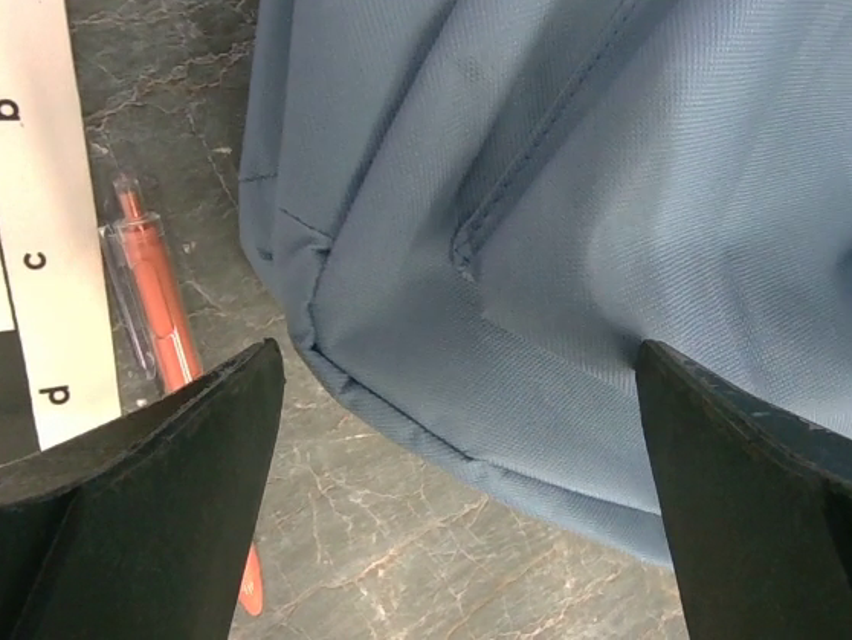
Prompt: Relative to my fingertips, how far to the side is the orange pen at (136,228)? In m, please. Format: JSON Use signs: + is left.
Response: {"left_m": 0.086}

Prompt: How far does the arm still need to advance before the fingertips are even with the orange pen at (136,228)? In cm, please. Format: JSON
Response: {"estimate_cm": 4.1}

